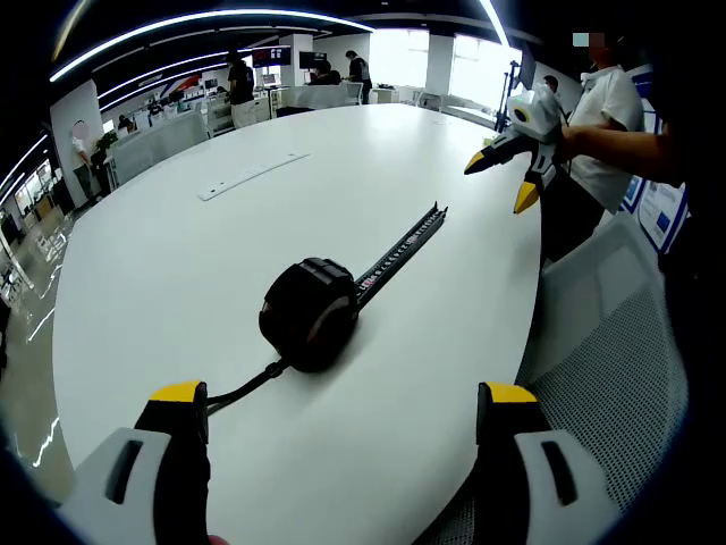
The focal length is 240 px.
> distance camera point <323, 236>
roughly 12.9 inches
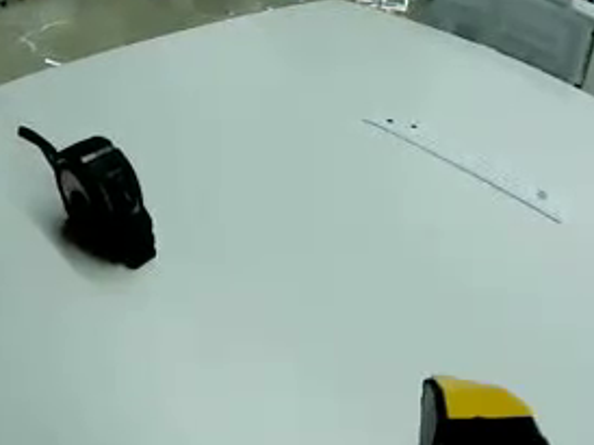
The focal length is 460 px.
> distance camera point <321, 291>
roughly 14.5 inches
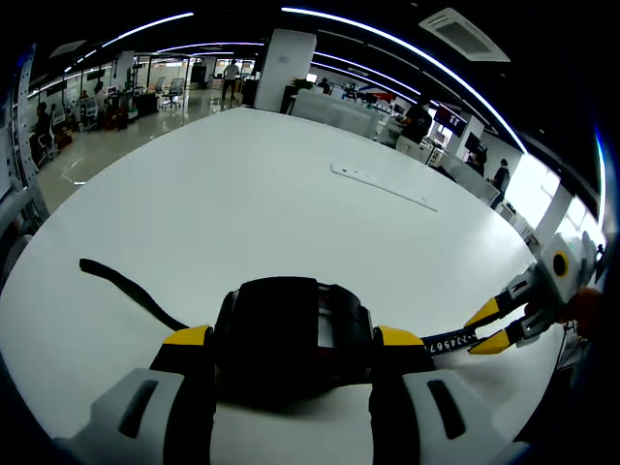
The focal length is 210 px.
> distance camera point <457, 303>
roughly 8.5 inches
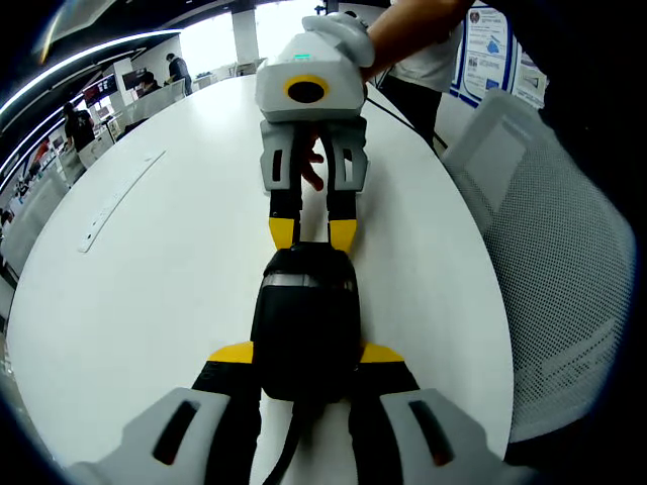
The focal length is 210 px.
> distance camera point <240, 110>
roughly 20.0 inches
